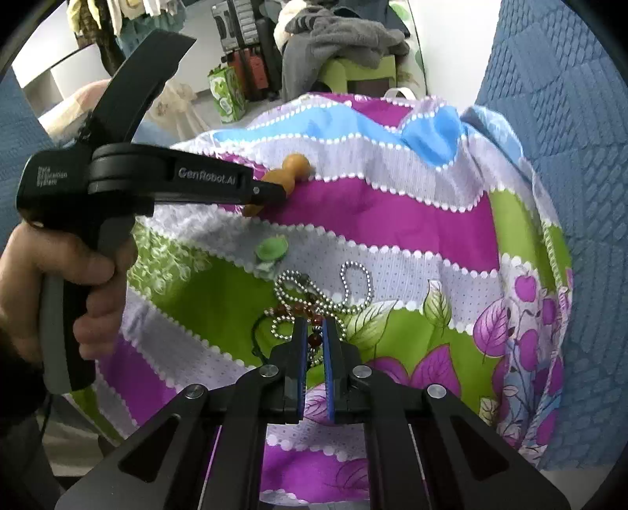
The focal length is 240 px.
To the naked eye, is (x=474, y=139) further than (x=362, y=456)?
Yes

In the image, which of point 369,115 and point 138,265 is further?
point 369,115

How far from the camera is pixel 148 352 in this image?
0.146 m

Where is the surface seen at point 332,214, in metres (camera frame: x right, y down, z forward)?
(0.017, -0.039, 0.195)

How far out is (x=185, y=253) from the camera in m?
0.191

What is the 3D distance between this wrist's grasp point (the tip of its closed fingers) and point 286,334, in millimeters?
31

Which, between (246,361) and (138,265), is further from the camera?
(138,265)

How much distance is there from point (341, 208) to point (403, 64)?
0.663 metres

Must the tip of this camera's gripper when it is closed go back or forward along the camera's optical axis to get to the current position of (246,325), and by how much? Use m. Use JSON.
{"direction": "forward", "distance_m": 0.026}

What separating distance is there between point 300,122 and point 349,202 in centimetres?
13.8

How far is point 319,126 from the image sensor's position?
0.247 meters

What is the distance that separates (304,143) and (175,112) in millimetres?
740

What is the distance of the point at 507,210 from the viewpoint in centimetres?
12.0

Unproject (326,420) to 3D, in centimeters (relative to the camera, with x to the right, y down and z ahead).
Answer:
(0.8, 8.9, 11.4)

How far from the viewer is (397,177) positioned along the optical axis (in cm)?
21.2

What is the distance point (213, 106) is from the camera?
1513 mm

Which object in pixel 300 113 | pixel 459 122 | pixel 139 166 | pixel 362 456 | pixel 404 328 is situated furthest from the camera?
pixel 300 113

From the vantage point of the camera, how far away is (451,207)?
7.52 inches

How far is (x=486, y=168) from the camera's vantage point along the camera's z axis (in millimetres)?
138

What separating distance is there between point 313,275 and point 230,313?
0.066 meters

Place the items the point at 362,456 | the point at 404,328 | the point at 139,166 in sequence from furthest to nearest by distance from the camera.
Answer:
the point at 404,328
the point at 362,456
the point at 139,166

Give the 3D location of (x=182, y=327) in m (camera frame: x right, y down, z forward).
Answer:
(-0.095, 0.049, 0.155)

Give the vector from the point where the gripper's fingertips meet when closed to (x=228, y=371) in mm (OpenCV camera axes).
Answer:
(-55, 34, 8)

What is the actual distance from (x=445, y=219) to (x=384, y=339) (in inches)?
4.77

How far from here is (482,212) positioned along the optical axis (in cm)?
16.2

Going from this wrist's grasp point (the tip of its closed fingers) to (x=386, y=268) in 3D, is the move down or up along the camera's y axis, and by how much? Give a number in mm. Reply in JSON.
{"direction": "up", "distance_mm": 32}

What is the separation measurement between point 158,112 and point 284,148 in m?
0.690
